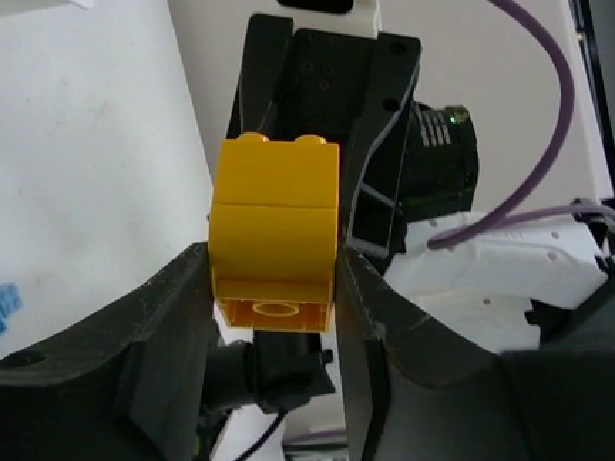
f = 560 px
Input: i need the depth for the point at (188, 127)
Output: 73.9 cm
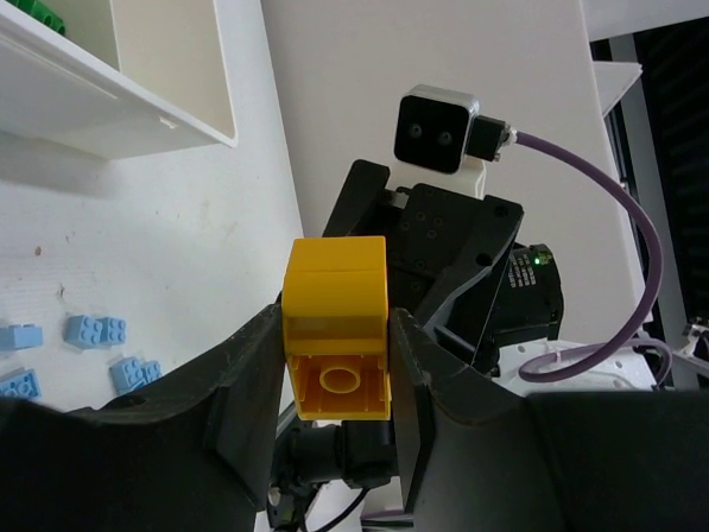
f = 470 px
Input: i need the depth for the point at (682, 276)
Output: 322.0 cm
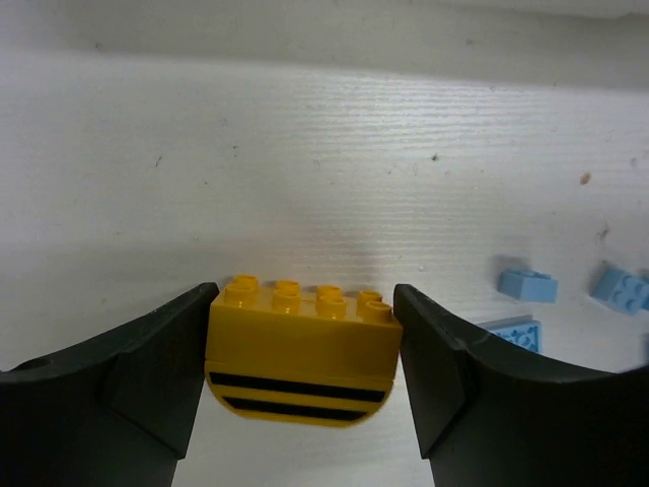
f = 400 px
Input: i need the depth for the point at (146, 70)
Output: 14.4 cm
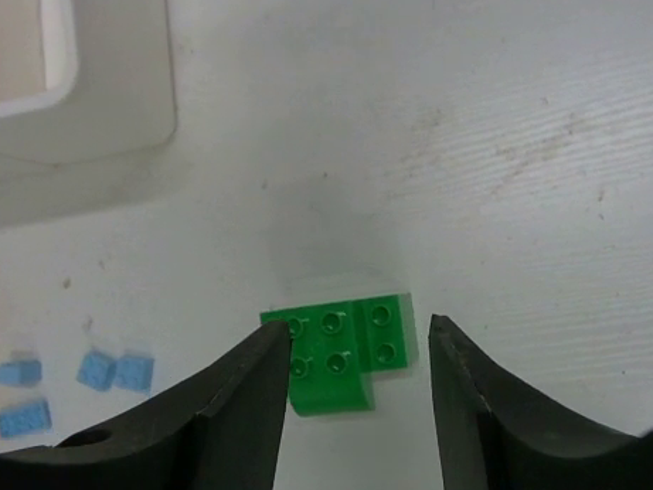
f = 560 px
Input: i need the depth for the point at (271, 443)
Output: 12.0 cm
